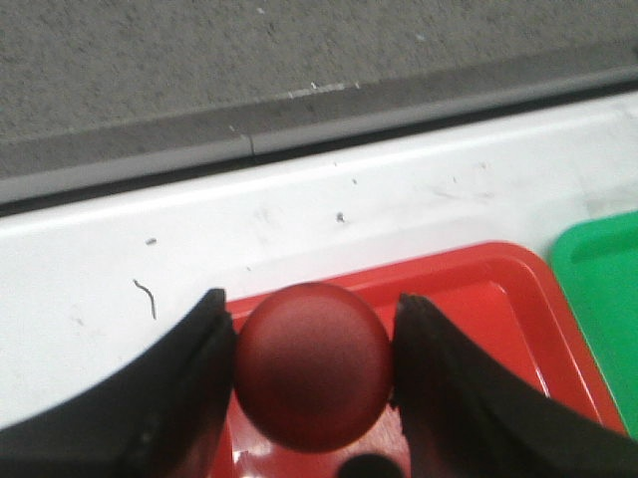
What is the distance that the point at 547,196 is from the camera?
395 millimetres

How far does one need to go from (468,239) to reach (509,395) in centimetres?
31.2

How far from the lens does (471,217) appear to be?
0.385 m

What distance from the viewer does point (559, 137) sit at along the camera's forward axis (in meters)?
0.420

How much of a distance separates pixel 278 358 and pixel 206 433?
0.022 m

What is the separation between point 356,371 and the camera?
0.110 metres

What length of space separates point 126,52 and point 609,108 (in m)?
0.398

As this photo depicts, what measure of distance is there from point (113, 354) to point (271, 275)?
0.120 m

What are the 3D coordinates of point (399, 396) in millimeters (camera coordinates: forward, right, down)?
(115, 19, 42)

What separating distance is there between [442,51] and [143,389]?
316 mm

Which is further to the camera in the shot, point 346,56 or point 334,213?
point 334,213

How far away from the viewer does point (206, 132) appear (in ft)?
1.089

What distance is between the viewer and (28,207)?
382 mm

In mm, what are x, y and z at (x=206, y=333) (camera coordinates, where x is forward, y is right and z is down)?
(98, -23, 23)

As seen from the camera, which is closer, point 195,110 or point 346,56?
point 195,110

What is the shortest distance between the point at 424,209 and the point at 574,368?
0.149m

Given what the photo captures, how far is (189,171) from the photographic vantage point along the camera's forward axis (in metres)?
0.400

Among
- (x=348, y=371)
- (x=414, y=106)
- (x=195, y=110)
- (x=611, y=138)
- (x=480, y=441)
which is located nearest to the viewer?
(x=480, y=441)

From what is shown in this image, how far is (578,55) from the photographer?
0.351 metres

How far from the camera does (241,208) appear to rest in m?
0.385

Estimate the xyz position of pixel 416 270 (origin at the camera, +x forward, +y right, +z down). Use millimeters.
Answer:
(334, 66, 37)

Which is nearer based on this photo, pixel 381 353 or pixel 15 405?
pixel 381 353

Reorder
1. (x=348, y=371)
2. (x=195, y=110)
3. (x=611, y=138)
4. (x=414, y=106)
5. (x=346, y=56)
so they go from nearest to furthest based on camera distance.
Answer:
1. (x=348, y=371)
2. (x=195, y=110)
3. (x=346, y=56)
4. (x=414, y=106)
5. (x=611, y=138)
